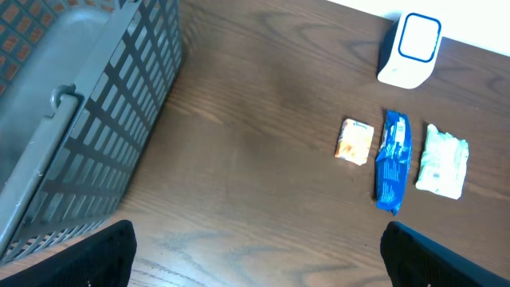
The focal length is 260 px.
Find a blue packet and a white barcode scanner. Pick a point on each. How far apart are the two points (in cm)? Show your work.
Blue packet: at (394, 156), depth ~ 47.1 cm
White barcode scanner: at (409, 47), depth ~ 48.3 cm
Difference in the image plane ~ 20.8 cm
Depth difference = 48.3 - 47.1 = 1.2 cm
Distance = sqrt(difference in the image plane**2 + depth difference**2) = sqrt(20.8**2 + 1.2**2) = 20.8 cm
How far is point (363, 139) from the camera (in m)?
0.471
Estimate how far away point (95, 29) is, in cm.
48.9
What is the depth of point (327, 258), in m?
0.437
